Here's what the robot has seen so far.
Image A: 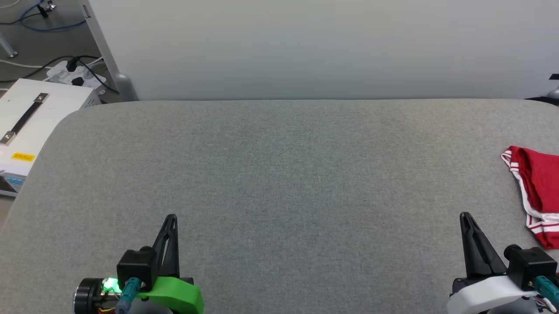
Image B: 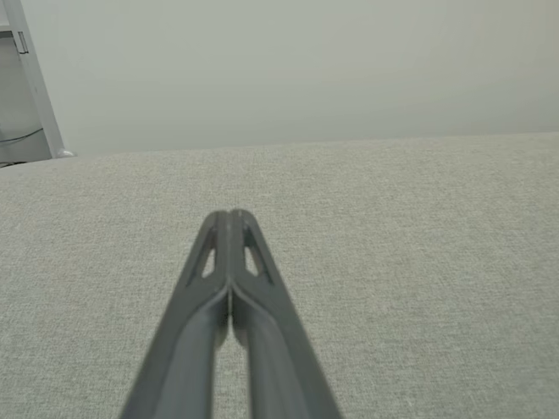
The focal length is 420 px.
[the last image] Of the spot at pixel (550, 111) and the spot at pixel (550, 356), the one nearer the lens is the spot at pixel (550, 356).
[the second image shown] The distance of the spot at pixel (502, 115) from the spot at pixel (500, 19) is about 16 cm.
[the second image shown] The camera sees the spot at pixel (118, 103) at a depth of 67 cm.
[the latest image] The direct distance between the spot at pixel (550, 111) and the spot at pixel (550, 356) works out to 61 cm.
